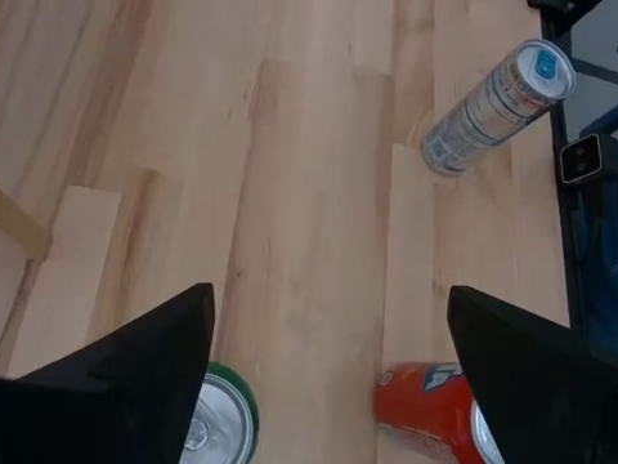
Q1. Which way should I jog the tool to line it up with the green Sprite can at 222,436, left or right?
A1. left

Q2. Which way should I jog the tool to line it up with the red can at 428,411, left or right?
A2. right

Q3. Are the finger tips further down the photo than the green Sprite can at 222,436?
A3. no

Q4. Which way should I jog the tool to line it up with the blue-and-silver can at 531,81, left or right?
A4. right

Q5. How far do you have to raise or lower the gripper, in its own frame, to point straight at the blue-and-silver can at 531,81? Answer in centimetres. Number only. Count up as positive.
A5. 6

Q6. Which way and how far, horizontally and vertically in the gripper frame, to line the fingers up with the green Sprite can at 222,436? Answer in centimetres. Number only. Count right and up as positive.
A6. [-5, -10]

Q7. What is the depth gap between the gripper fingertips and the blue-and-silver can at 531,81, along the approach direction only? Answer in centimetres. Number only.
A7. 22

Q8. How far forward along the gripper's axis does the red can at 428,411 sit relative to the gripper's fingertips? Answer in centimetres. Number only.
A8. 11

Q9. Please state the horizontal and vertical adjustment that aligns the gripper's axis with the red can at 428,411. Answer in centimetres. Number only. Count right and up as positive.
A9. [7, -14]

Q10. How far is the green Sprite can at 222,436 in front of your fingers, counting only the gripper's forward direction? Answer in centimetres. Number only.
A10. 5

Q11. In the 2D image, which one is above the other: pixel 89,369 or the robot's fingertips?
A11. the robot's fingertips

